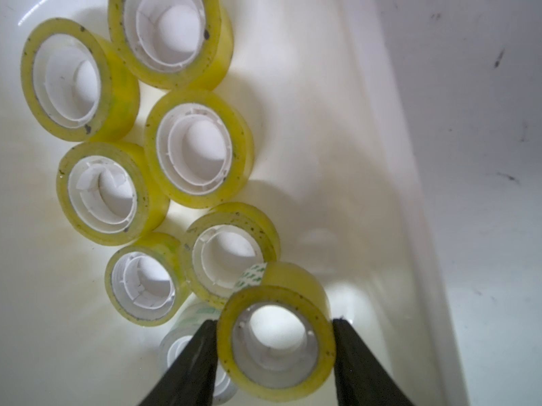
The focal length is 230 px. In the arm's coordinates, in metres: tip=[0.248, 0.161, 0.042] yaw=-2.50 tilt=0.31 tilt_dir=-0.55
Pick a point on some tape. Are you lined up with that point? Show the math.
Tape: pixel (79, 85)
Where the gripper would land: (280, 286)
Error right in the image: about -0.101 m
Error up in the image: about 0.100 m
Image right, in the arm's axes = (cos(yaw), sin(yaw)) = (cos(-2.50), sin(-2.50)) = (-0.801, -0.598)
Image up, in the arm's axes = (-sin(yaw), cos(yaw)) = (0.598, -0.801)
Move = error right * image right + error up * image up = -0.101 * (-0.801, -0.598) + 0.100 * (0.598, -0.801) = (0.141, -0.020) m
New position = tip + move = (0.248, 0.161) + (0.141, -0.020) = (0.389, 0.141) m
Length of the move = sqrt(0.141^2 + (-0.020)^2) = 0.142 m
Lined up (within 0.02 m)? 0.142 >= 0.02, so no
